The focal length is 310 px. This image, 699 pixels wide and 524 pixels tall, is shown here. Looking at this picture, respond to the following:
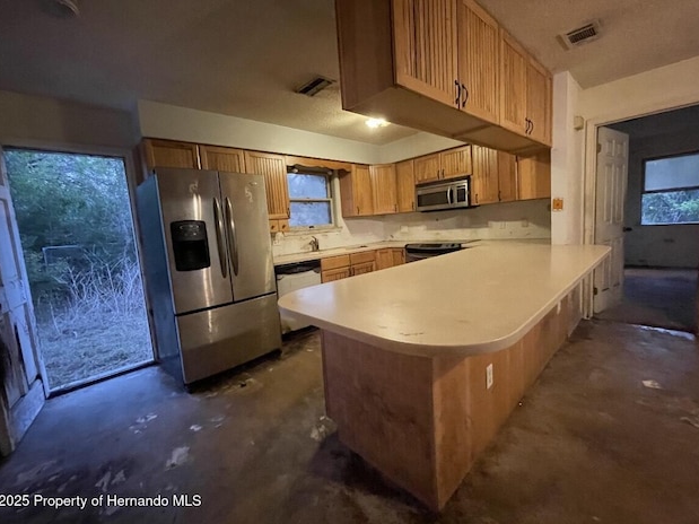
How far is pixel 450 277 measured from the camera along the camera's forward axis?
5.41 ft

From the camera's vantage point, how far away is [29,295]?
8.14ft

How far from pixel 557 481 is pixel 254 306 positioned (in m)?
2.36

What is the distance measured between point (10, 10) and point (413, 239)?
439cm

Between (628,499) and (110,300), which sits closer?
(628,499)

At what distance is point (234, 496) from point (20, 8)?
2.60 metres

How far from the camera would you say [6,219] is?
2.25 m

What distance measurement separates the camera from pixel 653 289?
4.35 meters

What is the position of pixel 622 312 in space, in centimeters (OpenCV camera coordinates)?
(306, 56, 351)

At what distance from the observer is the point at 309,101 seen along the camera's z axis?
2.91m

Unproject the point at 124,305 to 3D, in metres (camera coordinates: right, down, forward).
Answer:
(-2.26, 0.44, 3.08)

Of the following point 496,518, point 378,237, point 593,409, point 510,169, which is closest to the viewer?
point 496,518

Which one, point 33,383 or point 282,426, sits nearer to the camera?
point 282,426

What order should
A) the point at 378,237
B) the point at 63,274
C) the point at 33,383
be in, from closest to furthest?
1. the point at 33,383
2. the point at 63,274
3. the point at 378,237

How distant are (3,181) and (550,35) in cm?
406

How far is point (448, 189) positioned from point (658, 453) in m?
3.02

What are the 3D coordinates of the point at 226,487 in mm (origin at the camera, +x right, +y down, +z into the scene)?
(-596, 1088, 1487)

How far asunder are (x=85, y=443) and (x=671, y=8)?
4458mm

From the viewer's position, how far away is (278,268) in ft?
10.6

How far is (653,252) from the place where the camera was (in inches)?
228

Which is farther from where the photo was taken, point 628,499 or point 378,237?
point 378,237

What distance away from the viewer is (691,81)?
2641mm

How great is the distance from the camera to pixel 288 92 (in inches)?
106
